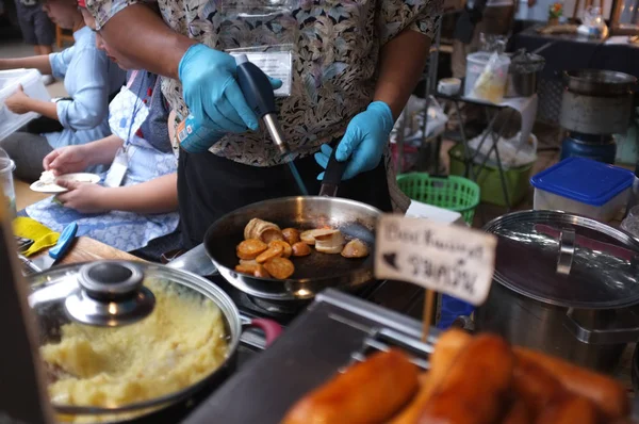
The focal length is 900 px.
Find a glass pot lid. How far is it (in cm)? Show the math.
Location: (129, 333)
Edge pixels: (42, 336), (240, 329)
Span in the image = sqrt((240 - 42)^2 + (336 - 329)^2) = 198 px
Real span: about 23.5 cm
Distance from the camera = focal length * real span / span in the image = 900 * 23.5 / 198 = 106.8 cm
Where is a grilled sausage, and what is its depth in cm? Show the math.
Location: (584, 384)
Edge pixels: (514, 347), (629, 409)
Span in the image = sqrt((629 - 514)^2 + (409 - 347)^2) = 131 px
Real span: about 13.0 cm
Distance from the camera = focal length * real span / span in the image = 900 * 13.0 / 131 = 89.3 cm
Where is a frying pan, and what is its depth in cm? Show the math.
Location: (299, 218)
Edge pixels: (210, 257), (374, 227)
Span in the image = sqrt((374 - 210)^2 + (257 - 227)^2) = 167 px
Real span: about 27.5 cm
Distance from the camera = focal length * real span / span in the image = 900 * 27.5 / 167 = 148.2 cm
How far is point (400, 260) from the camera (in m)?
0.932
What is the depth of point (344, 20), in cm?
174.6
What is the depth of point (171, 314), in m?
1.123
